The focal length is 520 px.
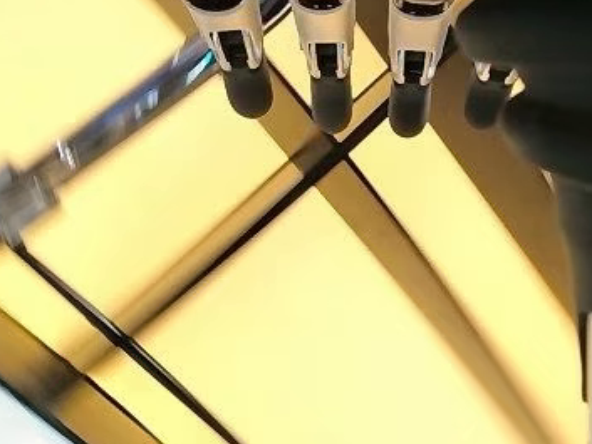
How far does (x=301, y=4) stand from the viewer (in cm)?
14.9

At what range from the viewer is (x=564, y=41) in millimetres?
54

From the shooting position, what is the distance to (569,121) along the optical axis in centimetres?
5.8

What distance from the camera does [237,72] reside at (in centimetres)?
16.5

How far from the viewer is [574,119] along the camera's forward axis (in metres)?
0.057

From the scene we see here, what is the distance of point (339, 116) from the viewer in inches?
8.11

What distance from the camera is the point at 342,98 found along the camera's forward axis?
197mm

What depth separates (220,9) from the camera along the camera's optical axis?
0.444 feet

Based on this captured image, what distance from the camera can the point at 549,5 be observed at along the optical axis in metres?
0.054

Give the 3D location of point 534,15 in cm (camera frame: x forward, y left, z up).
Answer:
(5.6, -2.6, 2.3)
